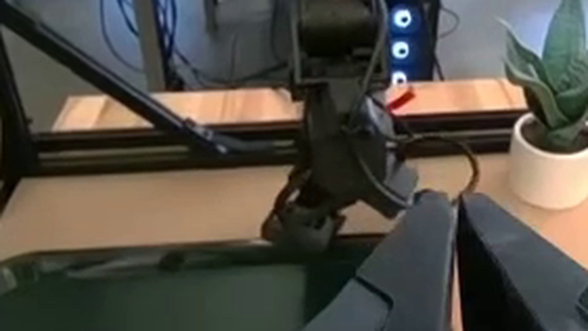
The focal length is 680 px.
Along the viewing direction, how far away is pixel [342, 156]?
The camera is 59.0 cm from pixel [342, 156].
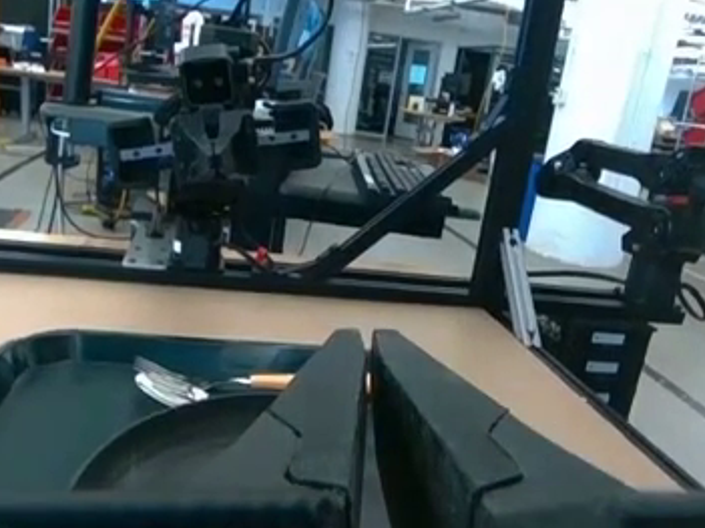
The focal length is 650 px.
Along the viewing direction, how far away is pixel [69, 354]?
The camera is 51.6 cm from pixel [69, 354].
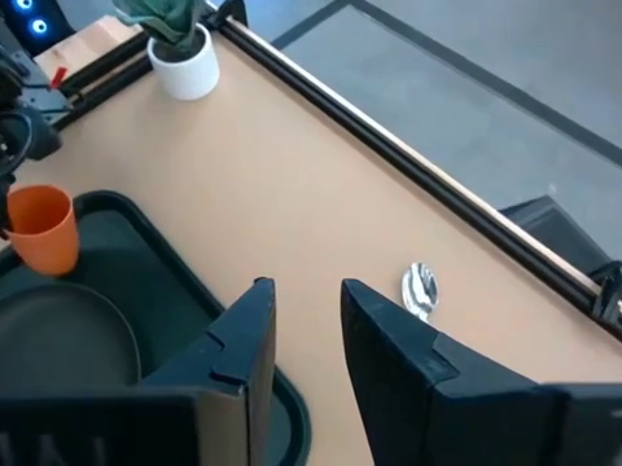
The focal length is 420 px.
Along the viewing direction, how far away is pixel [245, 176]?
The camera is 59.7 cm from pixel [245, 176].
